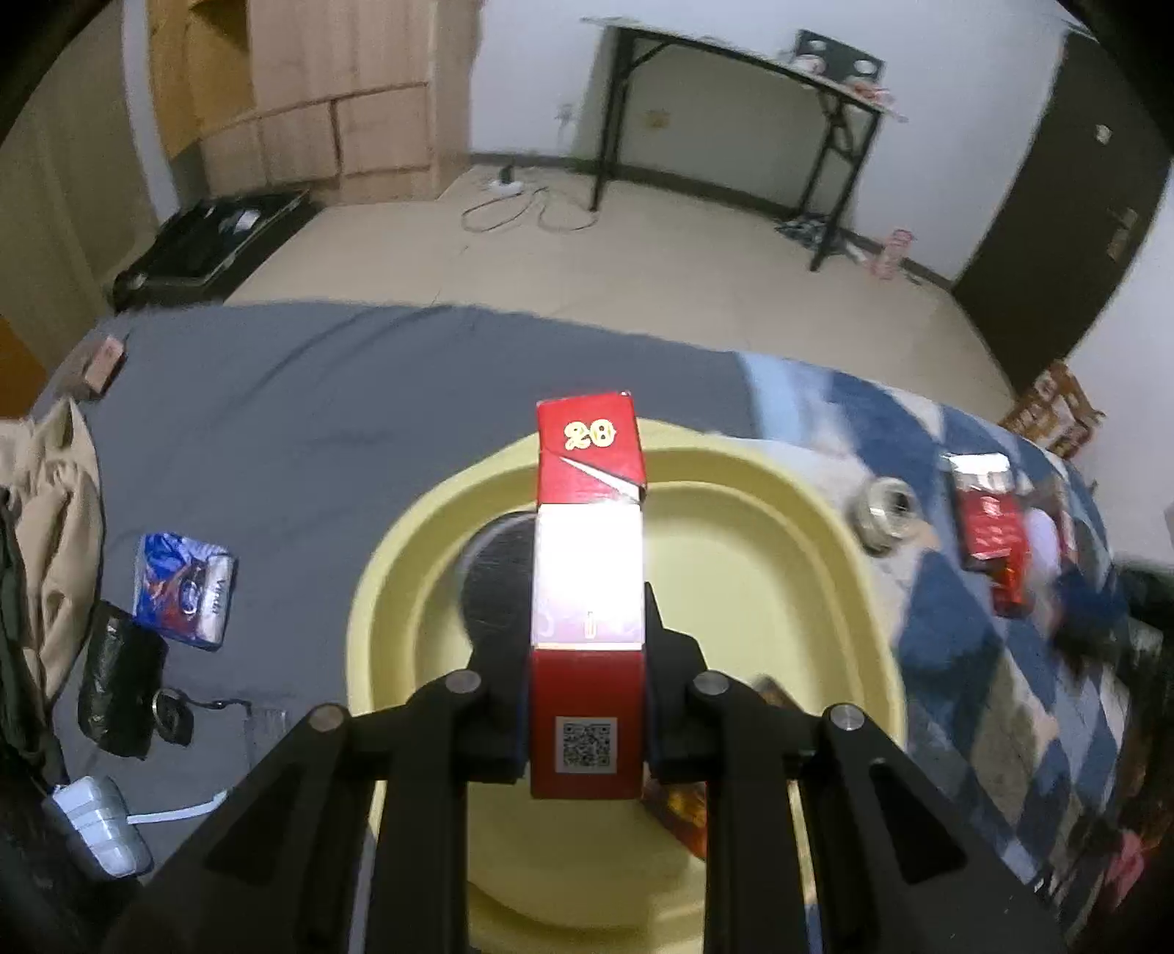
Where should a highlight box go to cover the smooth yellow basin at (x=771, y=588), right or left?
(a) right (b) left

a

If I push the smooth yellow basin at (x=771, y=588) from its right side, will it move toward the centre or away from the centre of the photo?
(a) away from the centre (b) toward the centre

b

